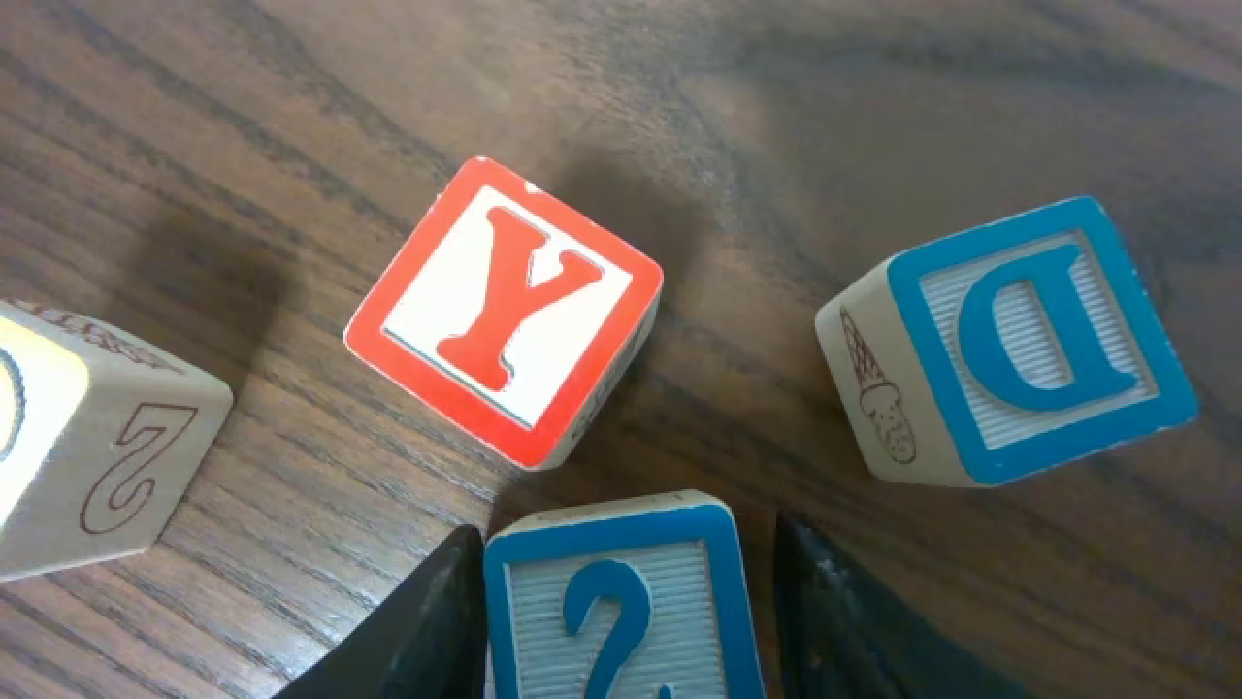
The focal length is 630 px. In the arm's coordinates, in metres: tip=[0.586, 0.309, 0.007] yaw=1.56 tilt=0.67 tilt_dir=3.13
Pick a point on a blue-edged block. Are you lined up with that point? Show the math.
Blue-edged block: at (627, 560)
Going straight down, the gripper lands at: (613, 578)
Gap right in the image ≈ 0.002 m
Gap up in the image ≈ 0.005 m
Image right, in the arm's axes = (cos(yaw), sin(yaw)) = (cos(1.56), sin(1.56)) = (0.011, 1.000)
Image up, in the arm's axes = (-sin(yaw), cos(yaw)) = (-1.000, 0.011)
Move = gap right × image right + gap up × image up = 0.002 × (0.011, 1.000) + 0.005 × (-1.000, 0.011) = (-0.005, 0.002) m
New position = tip + move = (0.586, 0.309) + (-0.005, 0.002) = (0.581, 0.311) m
Length of the move = √((-0.005)² + 0.002²) = 0.005 m
Lined up (within 0.02 m)? 0.005 < 0.02, so yes
